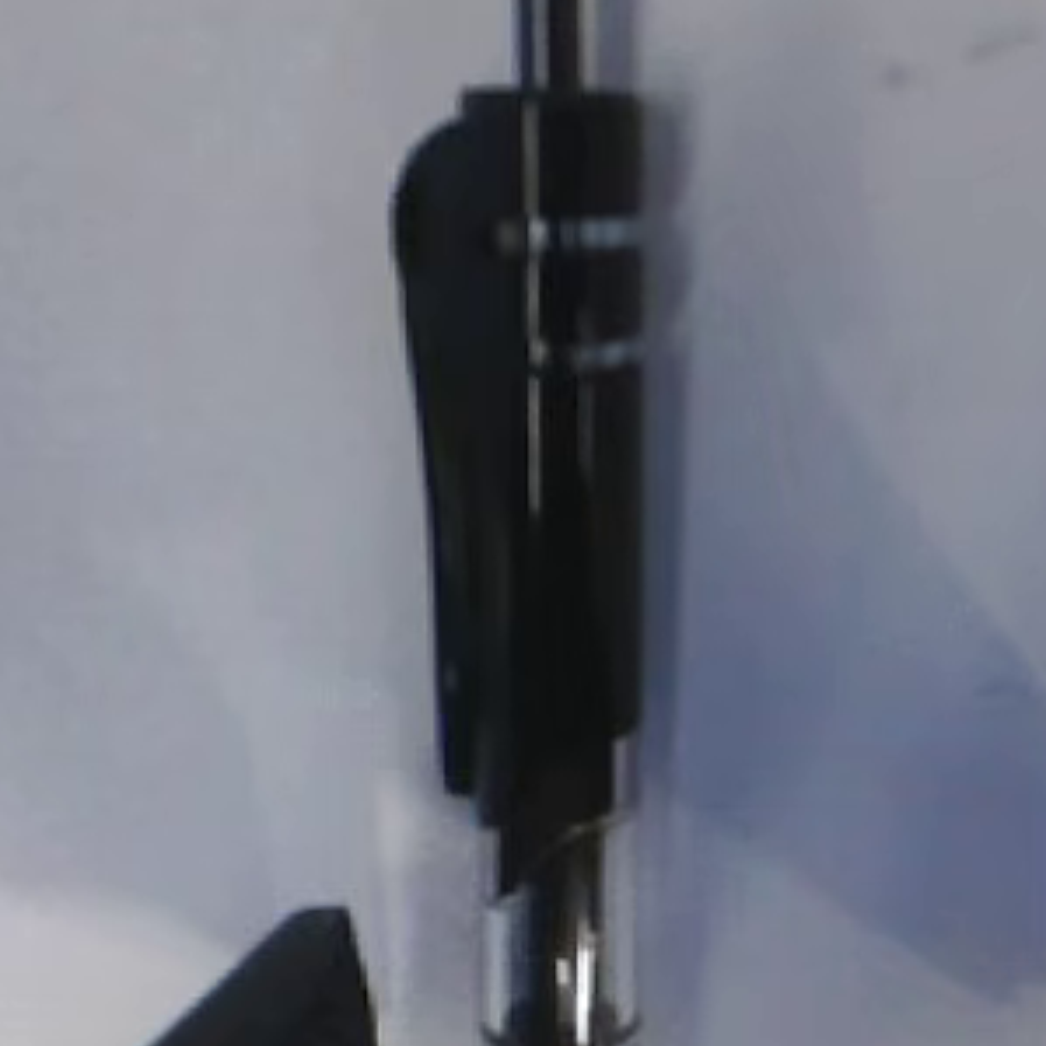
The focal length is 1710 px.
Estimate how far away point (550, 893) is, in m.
0.120
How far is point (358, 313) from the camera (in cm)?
11.8
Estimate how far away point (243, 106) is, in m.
0.114
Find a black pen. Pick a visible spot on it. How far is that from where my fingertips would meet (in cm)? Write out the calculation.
Where the fingertips would meet: at (739, 951), depth ≈ 12.1 cm
Black pen: at (519, 201), depth ≈ 10.6 cm
Forward = object depth - fingertip depth = 10.6 - 12.1 = -1.5 cm
Right of the fingertips ≈ -1.3 cm
Down from the fingertips ≈ -5.0 cm
Distance = √(forward² + right² + down²) = √((-1.5)² + (-1.3)² + (-5.0)²) = 5.4 cm
